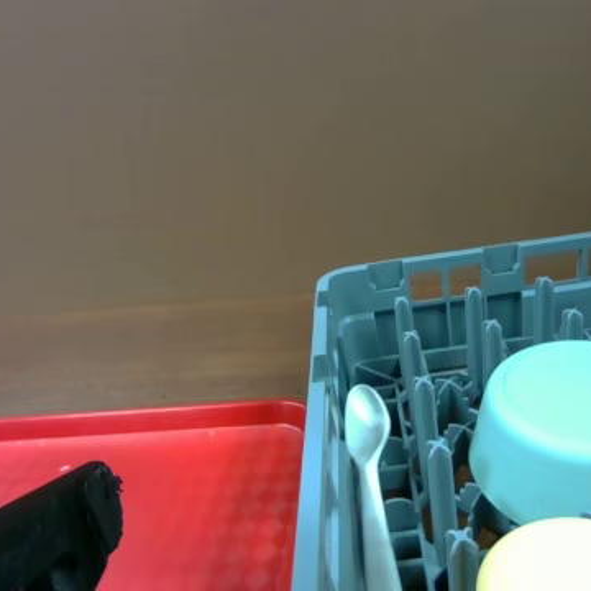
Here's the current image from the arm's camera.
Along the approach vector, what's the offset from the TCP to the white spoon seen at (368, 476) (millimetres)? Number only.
162
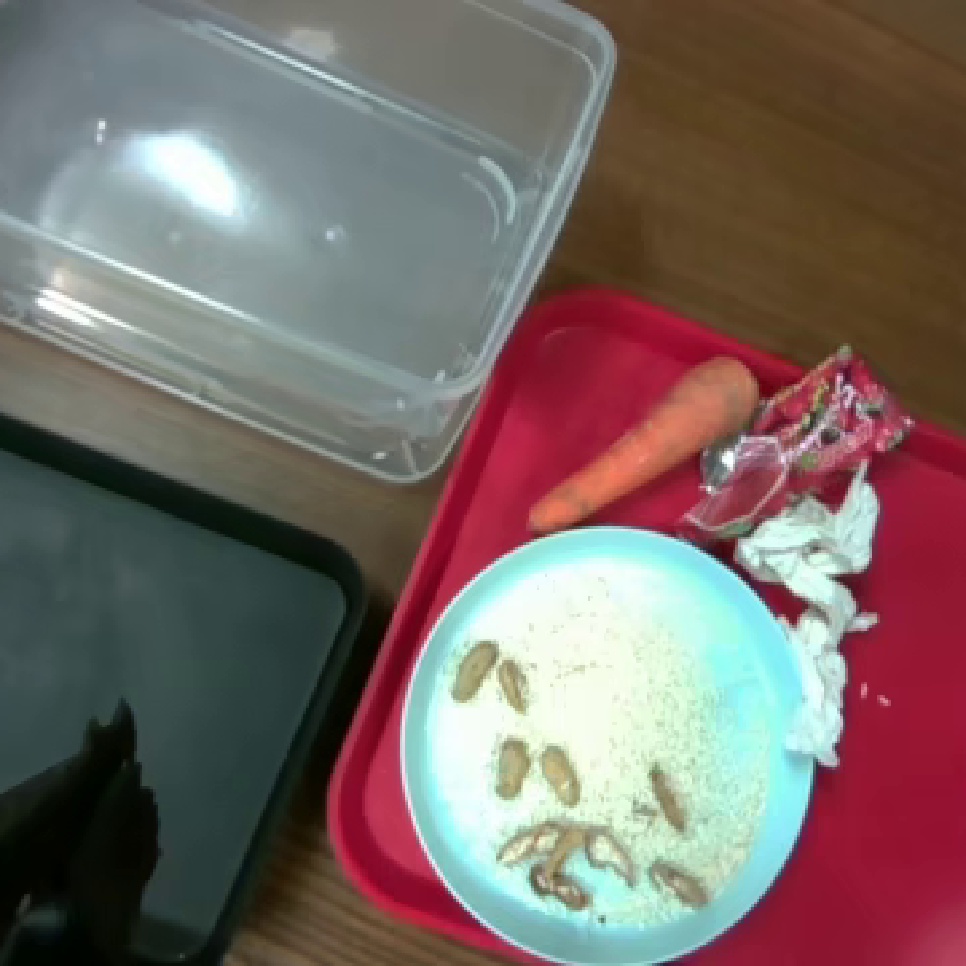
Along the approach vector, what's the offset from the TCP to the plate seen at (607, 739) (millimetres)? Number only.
228
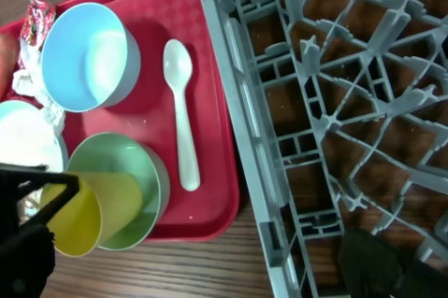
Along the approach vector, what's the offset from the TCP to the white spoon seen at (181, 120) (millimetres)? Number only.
218
